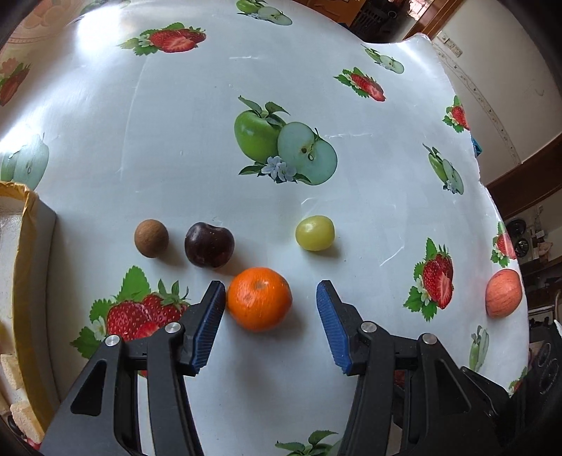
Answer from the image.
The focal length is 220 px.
Prompt: Of the brown round fruit seen at (151, 239) and the orange seen at (259, 298), which is physically wider? Answer in JSON.
Response: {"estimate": "orange"}

Prompt: If the gripper fingers can only open to 4.3 cm, is the dark cherry too wide to fit between them? Answer in JSON.
Response: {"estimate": false}

Prompt: Is the green grape less than 1.6 cm wide? Answer in JSON.
Response: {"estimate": false}

Prompt: For the orange seen at (259, 298) to end up at the brown round fruit seen at (151, 239), does it shift right or left? Answer in JSON.
Response: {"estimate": "left"}

Prompt: Is the green grape found to the left or right of the brown round fruit seen at (151, 239) in this wrist-cam image? Answer in JSON.
Response: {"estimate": "right"}

Prompt: Considering the location of the green grape seen at (314, 232), what displacement along the camera's left/right, up/down and forward/back would the dark cherry seen at (210, 245) need to reach it? (Unit: centimeters) Count right and up and forward as positive. Answer in JSON.
Response: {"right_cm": 6.1, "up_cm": 0.6, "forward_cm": 2.2}

